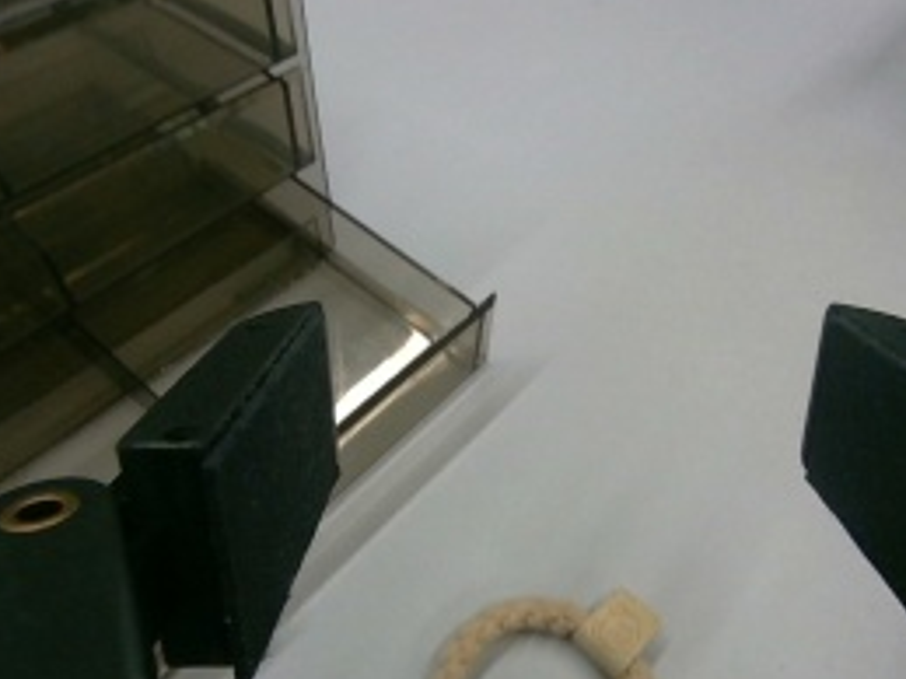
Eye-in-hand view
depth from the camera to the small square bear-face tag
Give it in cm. 17.9 cm
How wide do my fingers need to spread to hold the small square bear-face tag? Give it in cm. 1.7 cm
